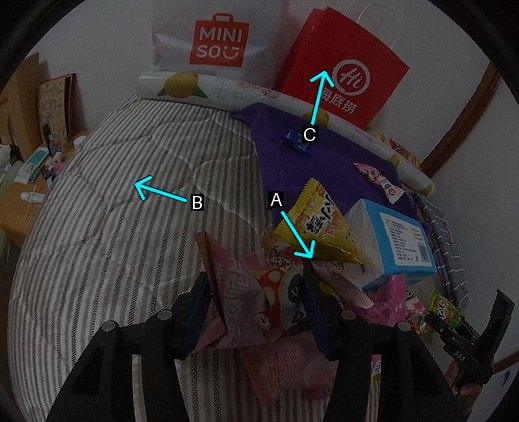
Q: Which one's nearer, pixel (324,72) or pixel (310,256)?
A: pixel (310,256)
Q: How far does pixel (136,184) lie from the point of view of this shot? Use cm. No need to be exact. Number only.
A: 17
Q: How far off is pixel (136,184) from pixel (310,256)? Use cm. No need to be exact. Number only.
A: 19
